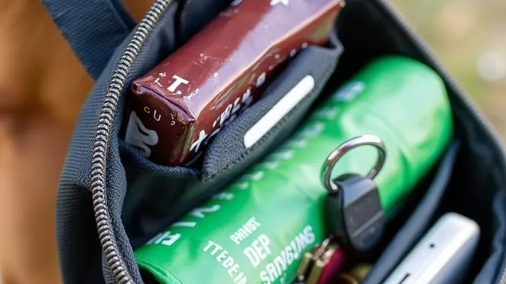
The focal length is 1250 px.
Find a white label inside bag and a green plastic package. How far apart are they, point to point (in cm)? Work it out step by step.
White label inside bag: pixel (279, 110), depth ~ 42.3 cm
Green plastic package: pixel (293, 199), depth ~ 43.1 cm
Difference across the image ~ 3.0 cm
Depth difference = 43.1 - 42.3 = 0.8 cm
Total distance = sqrt(difference across the image**2 + depth difference**2) = sqrt(3.0**2 + 0.8**2) = 3.1 cm
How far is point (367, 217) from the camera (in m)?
0.44
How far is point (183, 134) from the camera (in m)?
0.39
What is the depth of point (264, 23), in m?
0.42
